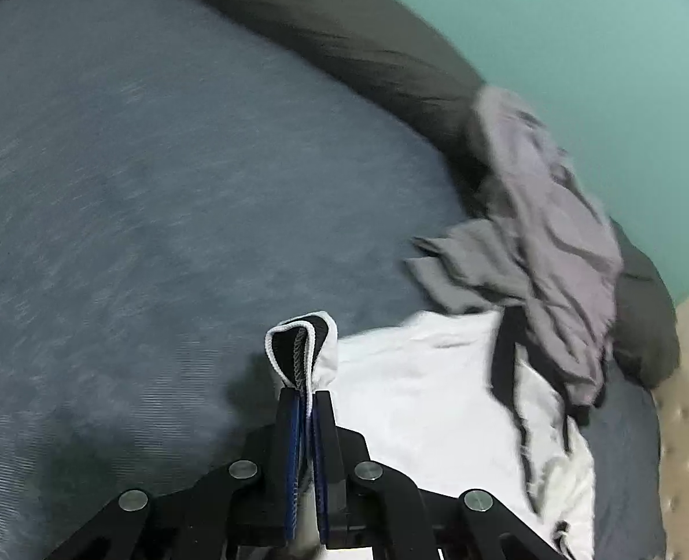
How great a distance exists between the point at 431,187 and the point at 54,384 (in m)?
0.495

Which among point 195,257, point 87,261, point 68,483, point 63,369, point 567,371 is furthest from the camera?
point 567,371

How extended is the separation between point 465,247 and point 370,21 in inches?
15.54

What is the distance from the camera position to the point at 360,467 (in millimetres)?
73

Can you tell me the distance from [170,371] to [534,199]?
0.510m

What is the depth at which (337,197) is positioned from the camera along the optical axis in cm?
33.0

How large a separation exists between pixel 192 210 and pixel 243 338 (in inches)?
3.66

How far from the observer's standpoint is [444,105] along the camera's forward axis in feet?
1.773

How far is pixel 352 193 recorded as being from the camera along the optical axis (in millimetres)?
350

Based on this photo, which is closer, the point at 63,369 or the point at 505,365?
the point at 63,369

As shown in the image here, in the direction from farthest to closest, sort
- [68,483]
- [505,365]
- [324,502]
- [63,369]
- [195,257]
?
[505,365] → [195,257] → [63,369] → [68,483] → [324,502]

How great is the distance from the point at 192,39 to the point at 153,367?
422 millimetres

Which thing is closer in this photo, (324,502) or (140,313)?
(324,502)

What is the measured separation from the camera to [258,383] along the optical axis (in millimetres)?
179

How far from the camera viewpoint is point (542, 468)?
30.5 cm

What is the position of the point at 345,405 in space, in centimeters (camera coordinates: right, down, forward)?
(0.1, 7.1, 19.6)

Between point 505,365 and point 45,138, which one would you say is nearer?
point 45,138

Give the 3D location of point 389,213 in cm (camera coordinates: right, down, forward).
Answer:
(4.8, -7.0, 37.5)

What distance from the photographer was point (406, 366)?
0.242 m

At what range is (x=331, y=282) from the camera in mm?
259

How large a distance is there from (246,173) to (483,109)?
451 millimetres

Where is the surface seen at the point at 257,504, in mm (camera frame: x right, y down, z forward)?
(-17, 47, 62)

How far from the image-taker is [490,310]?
0.349 m
